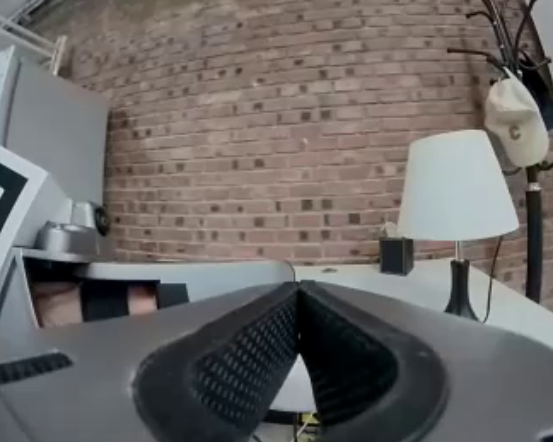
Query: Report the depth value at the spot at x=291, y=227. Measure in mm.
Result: 1023 millimeters.
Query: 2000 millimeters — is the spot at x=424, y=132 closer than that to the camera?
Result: Yes.
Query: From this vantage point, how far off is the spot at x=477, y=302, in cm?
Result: 52 centimeters.
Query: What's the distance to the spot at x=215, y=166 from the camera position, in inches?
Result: 42 inches.
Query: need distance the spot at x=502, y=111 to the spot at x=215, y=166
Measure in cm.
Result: 105 centimeters.
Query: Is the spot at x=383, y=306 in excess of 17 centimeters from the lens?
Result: No.
